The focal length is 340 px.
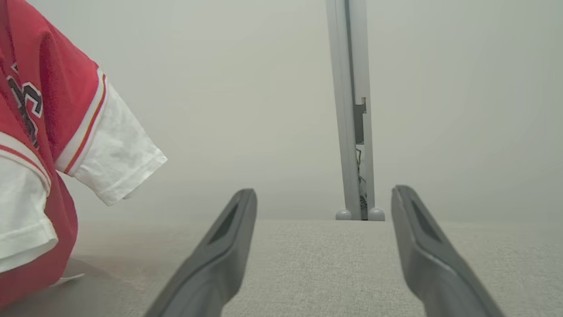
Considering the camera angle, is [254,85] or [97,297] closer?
[97,297]

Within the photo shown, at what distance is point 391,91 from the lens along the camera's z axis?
644 millimetres

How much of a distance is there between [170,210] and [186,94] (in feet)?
1.025

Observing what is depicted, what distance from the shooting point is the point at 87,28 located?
2.517 feet

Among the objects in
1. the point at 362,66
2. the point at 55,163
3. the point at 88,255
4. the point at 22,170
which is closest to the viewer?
the point at 22,170

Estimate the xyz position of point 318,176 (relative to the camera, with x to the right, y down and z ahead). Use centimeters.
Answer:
(8.5, 4.1, 74.7)

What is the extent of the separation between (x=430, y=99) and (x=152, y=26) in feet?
1.962

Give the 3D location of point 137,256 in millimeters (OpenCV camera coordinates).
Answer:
(-187, 128, 469)

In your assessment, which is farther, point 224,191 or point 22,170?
point 224,191

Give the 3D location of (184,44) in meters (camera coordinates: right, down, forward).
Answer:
(-0.204, -0.242, 0.723)

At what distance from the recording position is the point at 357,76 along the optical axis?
658 millimetres

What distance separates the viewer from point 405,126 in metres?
0.657

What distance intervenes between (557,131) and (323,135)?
1.471ft

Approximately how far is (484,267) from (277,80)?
50.7cm

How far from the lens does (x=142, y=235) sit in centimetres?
53.7

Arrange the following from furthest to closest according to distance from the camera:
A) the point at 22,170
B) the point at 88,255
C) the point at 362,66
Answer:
1. the point at 362,66
2. the point at 88,255
3. the point at 22,170

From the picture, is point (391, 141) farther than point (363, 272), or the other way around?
point (391, 141)

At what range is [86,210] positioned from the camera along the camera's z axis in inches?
37.77

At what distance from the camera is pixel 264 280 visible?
371 millimetres

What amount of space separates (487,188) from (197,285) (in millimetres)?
713

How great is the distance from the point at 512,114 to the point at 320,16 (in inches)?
16.16

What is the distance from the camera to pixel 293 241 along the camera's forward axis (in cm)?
44.3

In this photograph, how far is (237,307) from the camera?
1.109 ft
